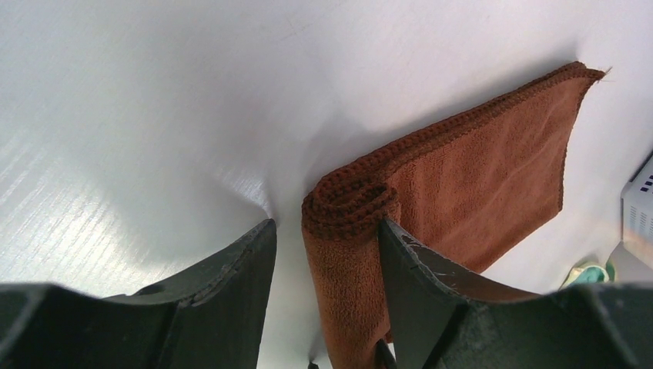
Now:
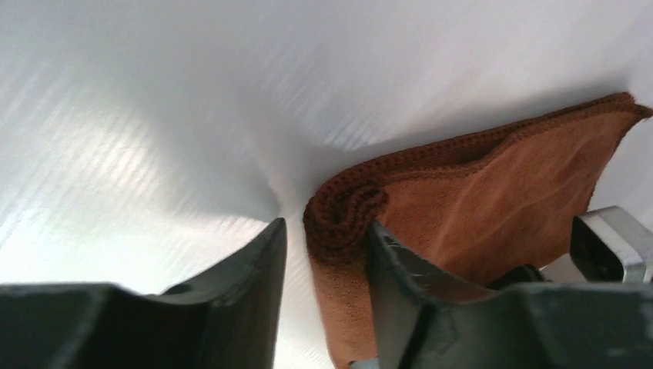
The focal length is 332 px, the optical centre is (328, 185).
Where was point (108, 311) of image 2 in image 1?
on the gripper
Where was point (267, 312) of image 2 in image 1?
on the gripper
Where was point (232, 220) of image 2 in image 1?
hidden
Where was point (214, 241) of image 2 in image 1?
hidden
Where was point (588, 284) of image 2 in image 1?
on the gripper
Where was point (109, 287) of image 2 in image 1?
on the gripper
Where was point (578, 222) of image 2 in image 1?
moved
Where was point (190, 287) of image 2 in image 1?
on the gripper
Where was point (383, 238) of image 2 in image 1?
on the gripper
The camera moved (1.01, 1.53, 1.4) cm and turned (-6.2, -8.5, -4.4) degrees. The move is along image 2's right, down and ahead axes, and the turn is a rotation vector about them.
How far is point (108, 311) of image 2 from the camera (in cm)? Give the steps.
In image 1: it moves with the camera, so can't triangulate
Depth ≈ 3.3 cm
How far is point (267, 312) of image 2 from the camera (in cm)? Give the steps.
In image 1: it moves with the camera, so can't triangulate
Depth ≈ 9.6 cm
